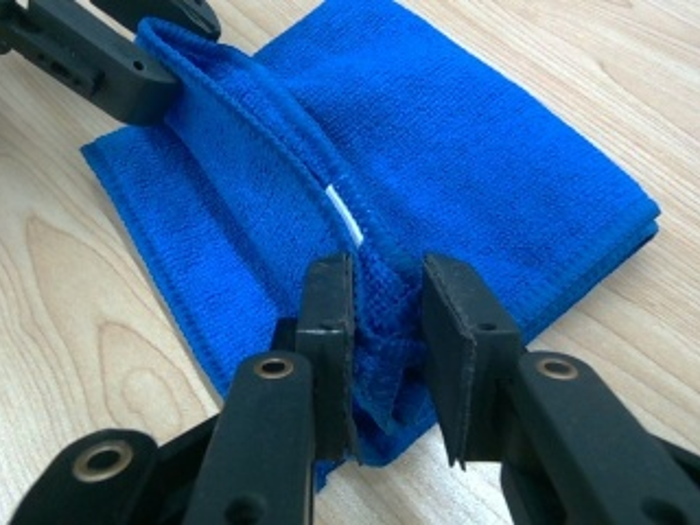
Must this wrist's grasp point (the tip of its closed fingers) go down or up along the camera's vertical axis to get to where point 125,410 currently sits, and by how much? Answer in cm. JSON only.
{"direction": "down", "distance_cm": 3.6}

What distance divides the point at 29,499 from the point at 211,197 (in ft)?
0.402

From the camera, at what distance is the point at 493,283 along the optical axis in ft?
0.451

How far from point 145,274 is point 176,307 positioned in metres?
0.022

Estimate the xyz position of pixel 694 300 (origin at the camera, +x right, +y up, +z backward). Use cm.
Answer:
(11.1, -1.2, -15.3)

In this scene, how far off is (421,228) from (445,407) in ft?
0.254

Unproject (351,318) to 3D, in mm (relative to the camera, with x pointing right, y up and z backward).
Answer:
(0, -9, -77)

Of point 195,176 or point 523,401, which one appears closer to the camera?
point 523,401

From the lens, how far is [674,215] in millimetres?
171

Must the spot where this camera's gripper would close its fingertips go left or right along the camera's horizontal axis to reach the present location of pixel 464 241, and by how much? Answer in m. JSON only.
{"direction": "right", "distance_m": 0.028}

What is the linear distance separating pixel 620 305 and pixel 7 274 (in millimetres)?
204

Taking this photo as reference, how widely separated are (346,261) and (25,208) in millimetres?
147

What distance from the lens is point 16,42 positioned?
12.7cm

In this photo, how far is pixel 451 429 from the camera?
7.6 centimetres

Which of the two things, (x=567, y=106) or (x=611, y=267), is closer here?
(x=611, y=267)

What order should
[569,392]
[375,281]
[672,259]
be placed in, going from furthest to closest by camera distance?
[672,259] → [375,281] → [569,392]

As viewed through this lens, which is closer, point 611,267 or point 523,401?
point 523,401

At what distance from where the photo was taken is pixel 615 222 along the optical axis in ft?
0.456

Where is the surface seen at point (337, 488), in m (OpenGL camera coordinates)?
(-0.003, -0.059, -0.123)

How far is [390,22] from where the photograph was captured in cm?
18.2

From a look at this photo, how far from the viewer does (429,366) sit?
8.9 cm

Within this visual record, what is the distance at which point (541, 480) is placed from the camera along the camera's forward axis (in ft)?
0.201

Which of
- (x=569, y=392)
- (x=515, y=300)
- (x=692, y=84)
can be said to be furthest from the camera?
(x=692, y=84)

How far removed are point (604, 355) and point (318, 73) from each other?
134 mm

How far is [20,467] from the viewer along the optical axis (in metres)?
0.128

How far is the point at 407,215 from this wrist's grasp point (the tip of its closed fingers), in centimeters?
4.6

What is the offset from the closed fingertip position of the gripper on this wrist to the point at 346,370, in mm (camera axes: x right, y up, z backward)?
(-8, -10, 40)
